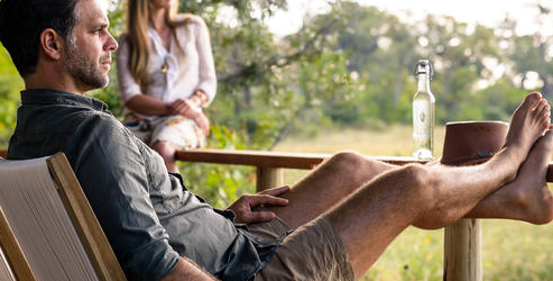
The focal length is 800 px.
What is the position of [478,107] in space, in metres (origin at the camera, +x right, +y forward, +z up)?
(3.50, 13.80, 0.57)

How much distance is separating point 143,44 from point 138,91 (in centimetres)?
22

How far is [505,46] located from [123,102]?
1236cm

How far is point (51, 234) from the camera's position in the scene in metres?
1.61

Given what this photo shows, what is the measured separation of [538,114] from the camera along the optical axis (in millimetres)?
2282

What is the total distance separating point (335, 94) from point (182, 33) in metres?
3.47

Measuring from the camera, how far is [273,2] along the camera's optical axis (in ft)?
20.3

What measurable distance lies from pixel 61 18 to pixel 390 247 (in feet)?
27.1

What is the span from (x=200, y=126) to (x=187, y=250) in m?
2.06

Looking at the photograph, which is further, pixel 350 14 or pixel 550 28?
pixel 550 28

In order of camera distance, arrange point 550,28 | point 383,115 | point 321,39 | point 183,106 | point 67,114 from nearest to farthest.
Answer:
point 67,114
point 183,106
point 321,39
point 383,115
point 550,28

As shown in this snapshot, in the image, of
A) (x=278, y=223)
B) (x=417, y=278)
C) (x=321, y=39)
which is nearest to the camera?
(x=278, y=223)

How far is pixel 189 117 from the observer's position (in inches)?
148

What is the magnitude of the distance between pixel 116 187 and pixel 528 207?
1.14m

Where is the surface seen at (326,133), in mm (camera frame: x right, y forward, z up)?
(724, 11511, 105)

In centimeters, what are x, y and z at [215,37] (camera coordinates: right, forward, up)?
(-47, 632, 80)

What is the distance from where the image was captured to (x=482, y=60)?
1411 centimetres

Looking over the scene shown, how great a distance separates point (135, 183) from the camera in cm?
163

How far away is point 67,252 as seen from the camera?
1580 millimetres

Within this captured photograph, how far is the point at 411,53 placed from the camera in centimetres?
1318

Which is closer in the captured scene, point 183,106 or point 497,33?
point 183,106

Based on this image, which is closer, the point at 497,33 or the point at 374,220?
the point at 374,220

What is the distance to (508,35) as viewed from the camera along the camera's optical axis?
1526 centimetres
